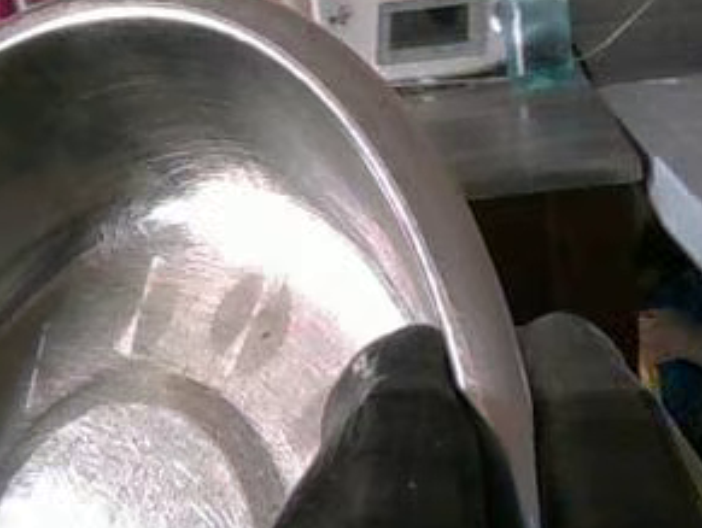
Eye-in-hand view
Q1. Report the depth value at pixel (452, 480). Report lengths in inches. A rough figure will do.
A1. 3 in from the camera.

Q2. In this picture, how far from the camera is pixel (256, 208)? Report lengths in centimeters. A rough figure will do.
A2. It's roughly 14 cm from the lens.

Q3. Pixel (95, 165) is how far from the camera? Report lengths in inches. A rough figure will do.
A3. It's roughly 6 in from the lens.

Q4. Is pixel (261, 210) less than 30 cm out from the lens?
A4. yep

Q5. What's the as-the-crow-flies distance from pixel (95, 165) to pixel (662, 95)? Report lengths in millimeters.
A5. The distance is about 876 mm.

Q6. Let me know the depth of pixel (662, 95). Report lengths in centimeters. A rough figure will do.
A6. It's 95 cm away.

